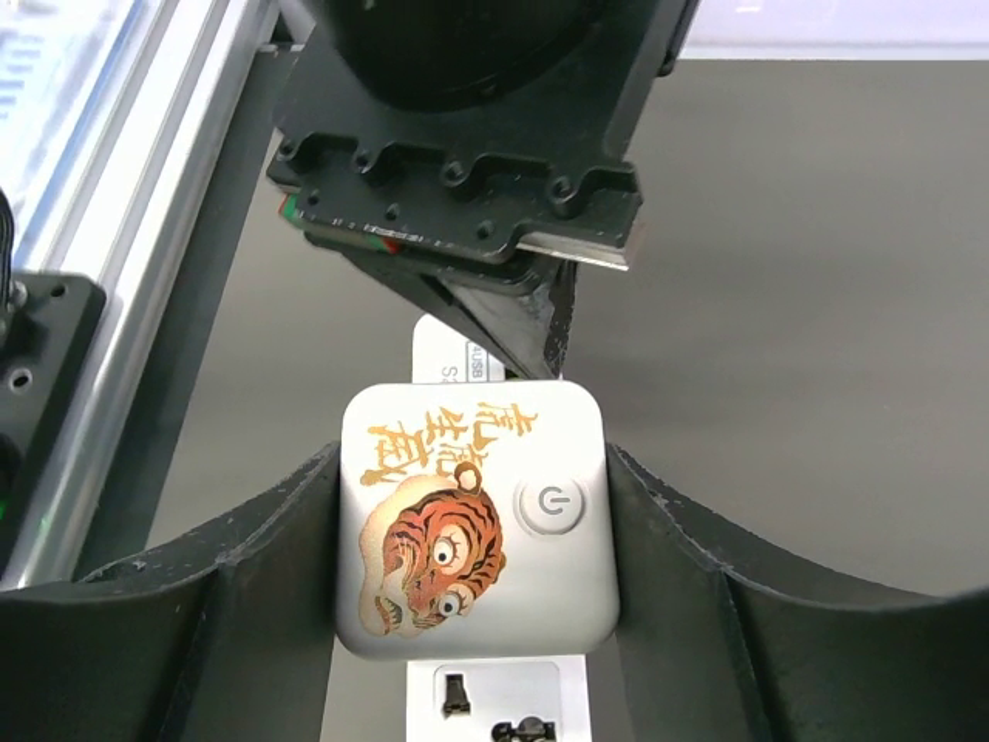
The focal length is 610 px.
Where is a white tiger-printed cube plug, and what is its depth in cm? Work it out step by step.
Position in the image: (475, 552)
Edges: (470, 385), (478, 657)
Span in pixels = √((478 − 470)² + (657 − 385)²) = 272 px
Real span ≈ 5.4 cm
Depth = focal length × real span / span in pixels = 610 × 5.4 / 272 = 12.1 cm
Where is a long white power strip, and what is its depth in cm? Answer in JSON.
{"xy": [513, 688], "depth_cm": 17.9}
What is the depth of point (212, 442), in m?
0.23
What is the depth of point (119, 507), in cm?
24.0
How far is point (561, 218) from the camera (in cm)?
9.8
